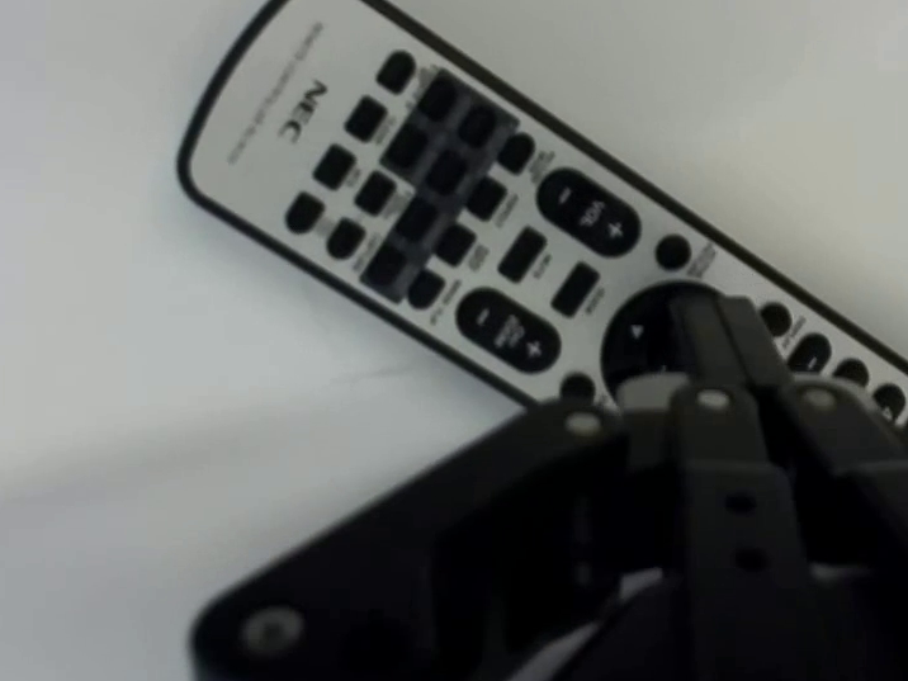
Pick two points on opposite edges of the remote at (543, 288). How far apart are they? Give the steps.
Physical size: about 4.9 cm
Edges: (482, 378), (626, 168)
Size in pixels = sqrt((626 - 482)^2 + (378 - 168)^2) = 255 px
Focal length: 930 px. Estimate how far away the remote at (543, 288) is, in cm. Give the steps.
Distance from the camera = focal length * physical size / size in pixels = 930 * 4.9 / 255 = 17.9 cm
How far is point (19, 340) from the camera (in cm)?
18.9
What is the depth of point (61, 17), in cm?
18.1
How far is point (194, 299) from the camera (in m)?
0.192
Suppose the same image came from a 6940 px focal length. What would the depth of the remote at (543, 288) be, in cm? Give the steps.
Distance from the camera = focal length * physical size / size in pixels = 6940 * 4.9 / 255 = 133.4 cm
